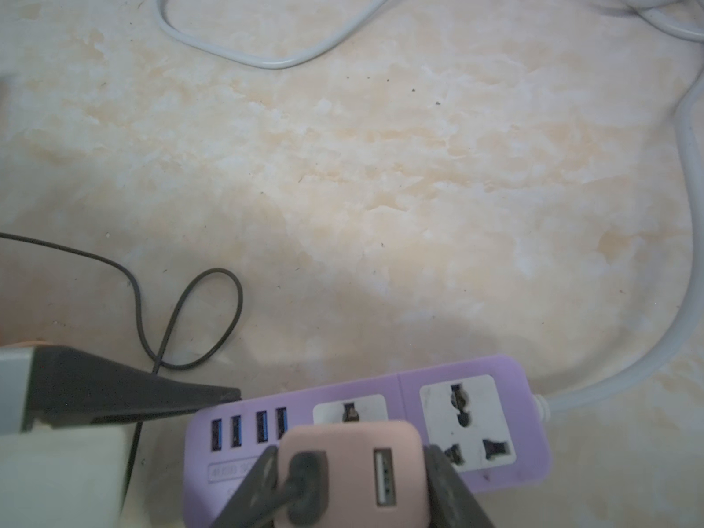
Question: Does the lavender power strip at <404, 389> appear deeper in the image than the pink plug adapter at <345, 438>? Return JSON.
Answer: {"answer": true}

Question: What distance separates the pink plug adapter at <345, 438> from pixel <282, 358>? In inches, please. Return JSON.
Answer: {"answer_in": 3.8}

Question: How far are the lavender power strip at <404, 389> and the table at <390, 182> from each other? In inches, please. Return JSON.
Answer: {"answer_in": 4.9}

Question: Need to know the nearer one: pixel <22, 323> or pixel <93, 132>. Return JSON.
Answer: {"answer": "pixel <22, 323>"}

